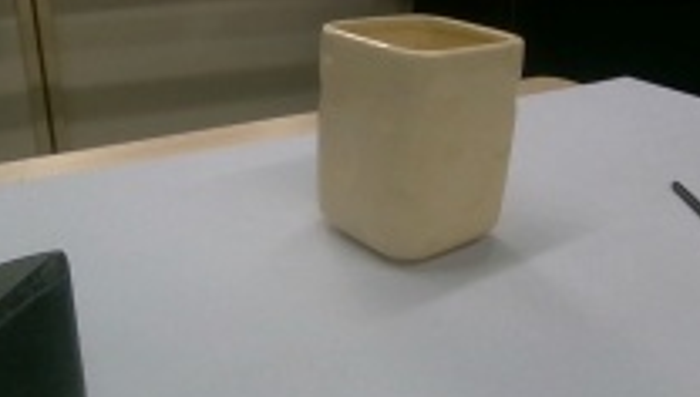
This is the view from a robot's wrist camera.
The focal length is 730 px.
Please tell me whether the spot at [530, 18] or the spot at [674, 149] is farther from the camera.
The spot at [530, 18].
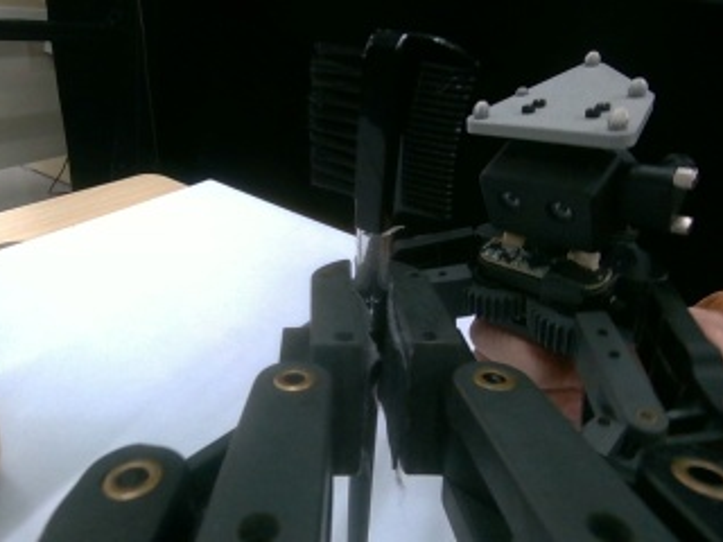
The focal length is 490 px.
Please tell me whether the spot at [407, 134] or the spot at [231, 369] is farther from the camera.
The spot at [231, 369].
